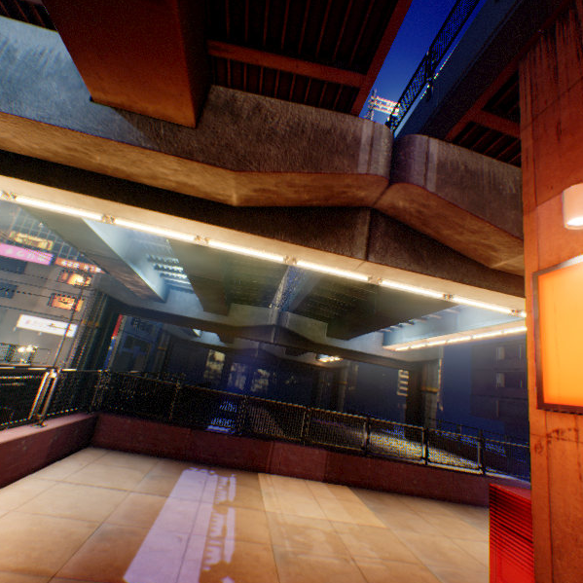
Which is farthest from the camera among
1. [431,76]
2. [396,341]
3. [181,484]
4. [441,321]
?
[396,341]

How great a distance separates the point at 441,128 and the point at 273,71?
4312 millimetres

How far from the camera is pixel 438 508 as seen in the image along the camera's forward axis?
9652 millimetres

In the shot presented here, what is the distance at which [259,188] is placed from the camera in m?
7.14

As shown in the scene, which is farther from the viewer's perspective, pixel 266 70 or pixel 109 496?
pixel 266 70

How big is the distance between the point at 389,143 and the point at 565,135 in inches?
152

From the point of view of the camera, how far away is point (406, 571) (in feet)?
18.4

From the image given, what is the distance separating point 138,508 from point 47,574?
7.42 feet

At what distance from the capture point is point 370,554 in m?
6.00

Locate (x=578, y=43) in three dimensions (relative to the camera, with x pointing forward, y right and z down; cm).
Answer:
(432, 393, -340)

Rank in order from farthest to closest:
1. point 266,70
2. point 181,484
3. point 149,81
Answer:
point 181,484 → point 266,70 → point 149,81

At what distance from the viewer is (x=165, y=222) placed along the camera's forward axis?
7949mm

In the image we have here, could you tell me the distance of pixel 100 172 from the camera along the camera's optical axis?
7414 millimetres

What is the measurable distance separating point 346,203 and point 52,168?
23.5 feet

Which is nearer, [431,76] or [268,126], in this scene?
[268,126]

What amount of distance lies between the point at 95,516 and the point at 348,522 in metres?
5.38

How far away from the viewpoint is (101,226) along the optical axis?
14.0 meters

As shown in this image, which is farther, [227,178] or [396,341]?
[396,341]

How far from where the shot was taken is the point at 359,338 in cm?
2904

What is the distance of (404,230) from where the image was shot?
8490 millimetres

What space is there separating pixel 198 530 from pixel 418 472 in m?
8.18

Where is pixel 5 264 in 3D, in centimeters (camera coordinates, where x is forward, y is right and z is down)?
(3753, -3472, -333)

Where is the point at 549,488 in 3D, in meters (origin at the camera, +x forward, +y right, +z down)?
(3.41, 2.82, 2.15)
